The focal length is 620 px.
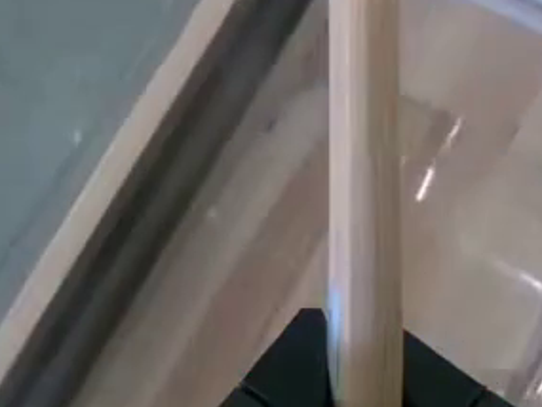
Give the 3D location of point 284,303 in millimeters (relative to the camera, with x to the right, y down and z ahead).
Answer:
(5, 36, 222)

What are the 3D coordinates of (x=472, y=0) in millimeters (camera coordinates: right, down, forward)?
(78, -78, 238)

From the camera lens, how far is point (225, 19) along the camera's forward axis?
23.7cm

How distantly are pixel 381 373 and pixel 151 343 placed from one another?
0.173 m

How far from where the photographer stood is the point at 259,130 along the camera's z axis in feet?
0.778

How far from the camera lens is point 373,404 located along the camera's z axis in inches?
2.63

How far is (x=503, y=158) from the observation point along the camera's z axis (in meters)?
0.221

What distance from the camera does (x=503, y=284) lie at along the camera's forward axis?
0.212 metres

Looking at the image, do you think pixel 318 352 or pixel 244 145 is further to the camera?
pixel 244 145

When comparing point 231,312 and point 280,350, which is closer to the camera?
point 280,350

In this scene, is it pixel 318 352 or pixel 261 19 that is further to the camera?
pixel 261 19

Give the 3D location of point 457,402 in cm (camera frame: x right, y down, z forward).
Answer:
(2.2, 2.3, 7.0)

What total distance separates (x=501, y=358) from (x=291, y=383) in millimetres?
154

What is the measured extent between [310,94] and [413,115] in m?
0.040

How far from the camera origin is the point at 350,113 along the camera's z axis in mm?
66

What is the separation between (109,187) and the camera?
0.758ft

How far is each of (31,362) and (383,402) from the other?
194 mm

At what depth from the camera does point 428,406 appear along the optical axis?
0.070 metres

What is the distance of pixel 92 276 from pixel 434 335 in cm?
12.5

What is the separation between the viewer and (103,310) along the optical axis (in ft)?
0.752

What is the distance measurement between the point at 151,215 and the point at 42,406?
0.079 meters
